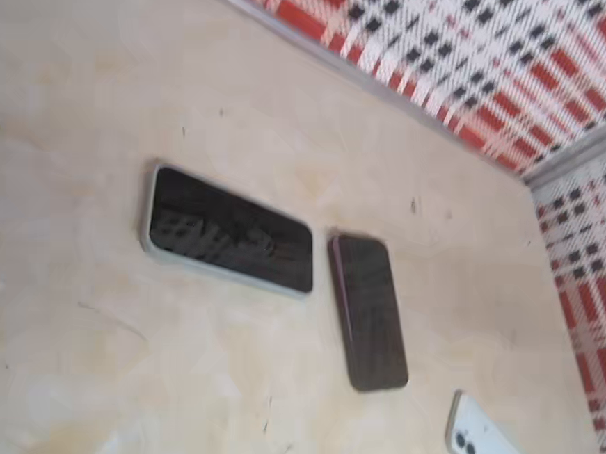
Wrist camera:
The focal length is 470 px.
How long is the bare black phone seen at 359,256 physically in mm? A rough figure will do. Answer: 146
